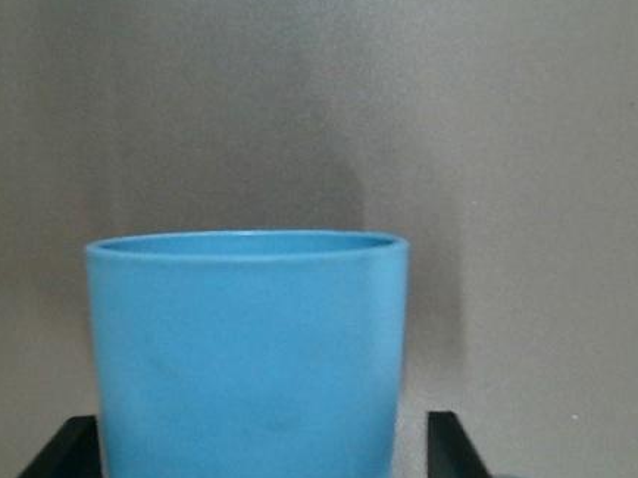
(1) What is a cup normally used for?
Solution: It is normally used for holding drinks.
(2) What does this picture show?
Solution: A plain blue cup is in front of a grey surface, with the dark tips of a gripper on either side of it.
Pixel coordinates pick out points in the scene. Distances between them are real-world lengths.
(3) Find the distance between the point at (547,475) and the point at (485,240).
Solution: ~0.076 m
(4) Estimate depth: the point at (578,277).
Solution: ~0.181 m
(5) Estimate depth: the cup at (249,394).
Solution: ~0.119 m
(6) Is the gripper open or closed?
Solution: The gripper is open, with its two fingers apart.
